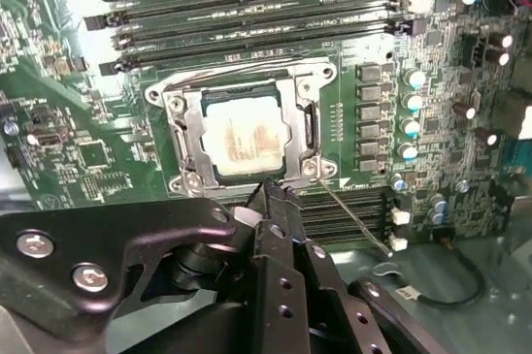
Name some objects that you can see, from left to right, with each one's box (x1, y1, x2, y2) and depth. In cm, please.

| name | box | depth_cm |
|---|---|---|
| black memory slot | [99, 20, 388, 76] | 20.0 |
| metal CPU socket bracket | [146, 57, 338, 197] | 20.0 |
| cylindrical capacitor | [391, 174, 408, 192] | 22.8 |
| cylindrical capacitor | [398, 144, 418, 160] | 21.6 |
| cylindrical capacitor | [400, 118, 420, 138] | 20.8 |
| cylindrical capacitor | [402, 93, 423, 112] | 20.1 |
| cylindrical capacitor | [404, 69, 426, 89] | 19.5 |
| black cable | [416, 239, 486, 309] | 22.9 |
| cylindrical capacitor | [428, 210, 446, 225] | 24.0 |
| cylindrical capacitor | [430, 193, 448, 213] | 23.5 |
| cylindrical capacitor | [452, 102, 477, 120] | 20.4 |
| cylindrical capacitor | [475, 127, 498, 146] | 20.8 |
| cylindrical capacitor | [484, 48, 510, 66] | 18.6 |
| cylindrical capacitor | [488, 32, 514, 49] | 18.2 |

